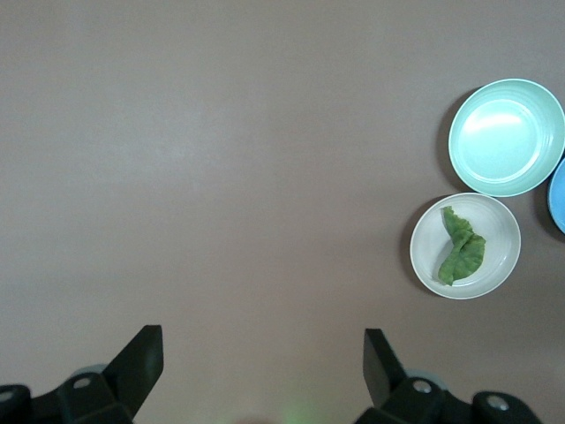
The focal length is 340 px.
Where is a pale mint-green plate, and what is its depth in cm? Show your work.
Location: (507, 134)
Opposite edges: (506, 79), (506, 195)
Apparent size = 195 - 79 = 116 px
Real size ≈ 19.7 cm
Depth = focal length × real size / apparent size = 340 × 19.7 / 116 = 57.7 cm
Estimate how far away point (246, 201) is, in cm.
63.2
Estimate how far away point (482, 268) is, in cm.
63.8
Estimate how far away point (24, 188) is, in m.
0.636
